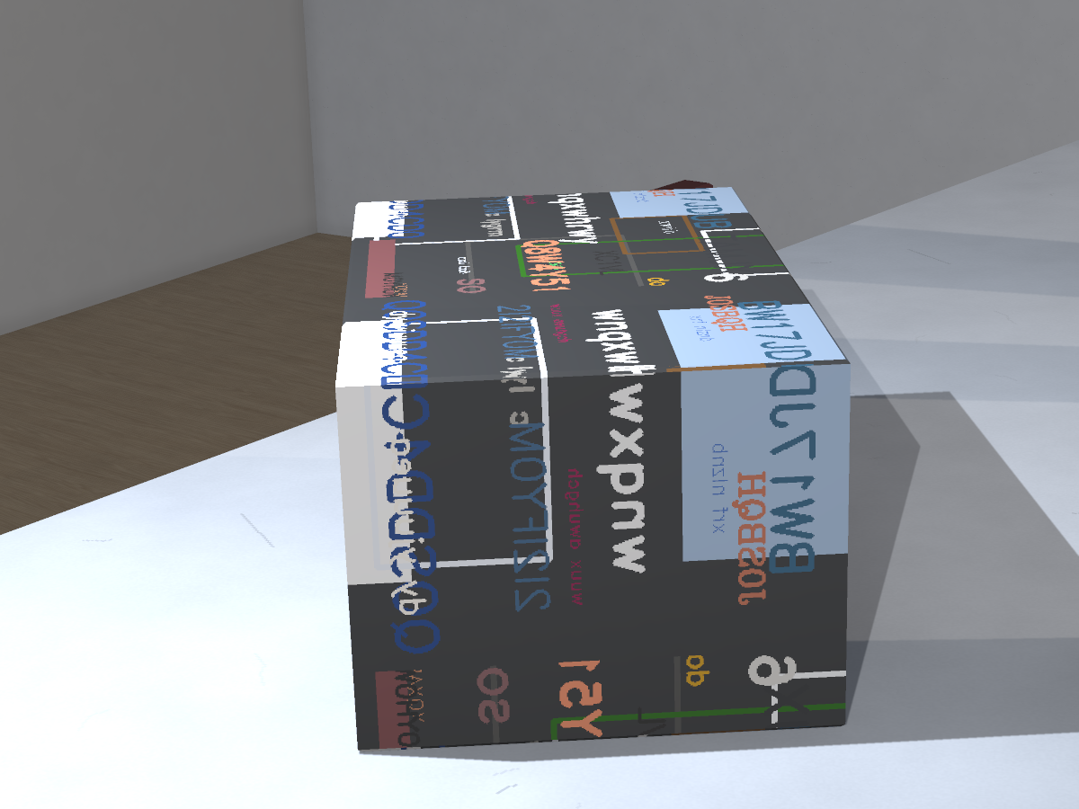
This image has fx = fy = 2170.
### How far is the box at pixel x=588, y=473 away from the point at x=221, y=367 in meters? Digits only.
3.44

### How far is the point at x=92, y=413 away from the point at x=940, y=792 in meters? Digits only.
3.28

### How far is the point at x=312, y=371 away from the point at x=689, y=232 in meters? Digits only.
3.29

